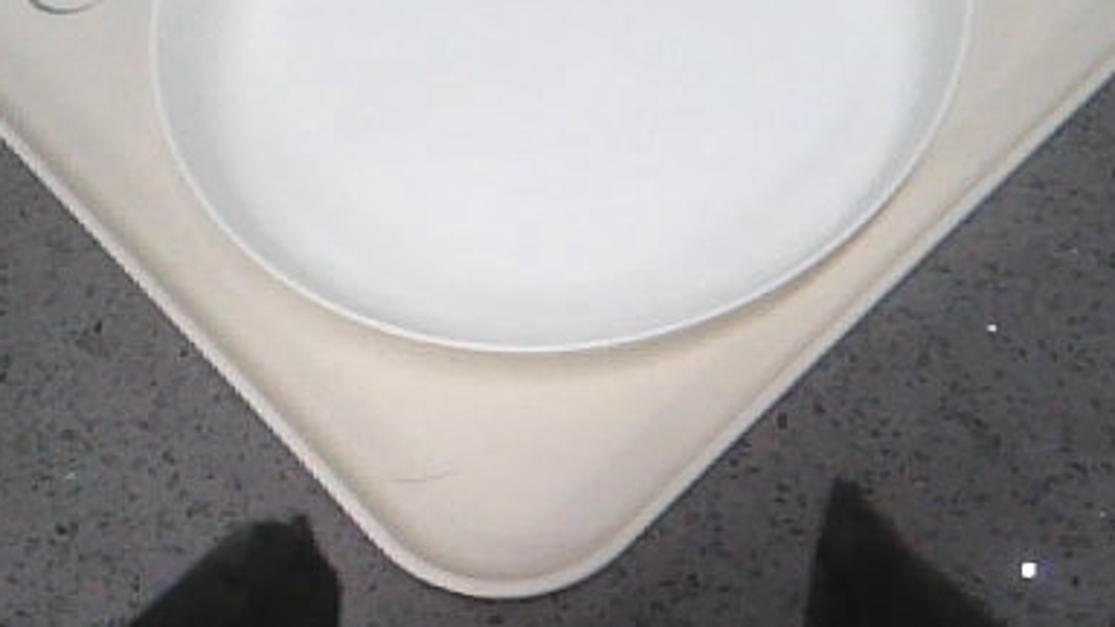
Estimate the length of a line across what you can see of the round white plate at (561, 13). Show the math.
Real span ~ 18.4 cm
Edge pixels: (155, 18), (965, 18)
Apparent span = 965 - 155 = 810 px
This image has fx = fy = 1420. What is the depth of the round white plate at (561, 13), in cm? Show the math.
Depth = focal length * real span / apparent span = 1420 * 18.4 / 810 = 32.3 cm
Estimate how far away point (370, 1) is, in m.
0.347
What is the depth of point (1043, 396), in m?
0.287
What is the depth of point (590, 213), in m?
0.314
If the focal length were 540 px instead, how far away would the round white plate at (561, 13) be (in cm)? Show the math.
Depth = focal length * real span / apparent span = 540 * 18.4 / 810 = 12.3 cm
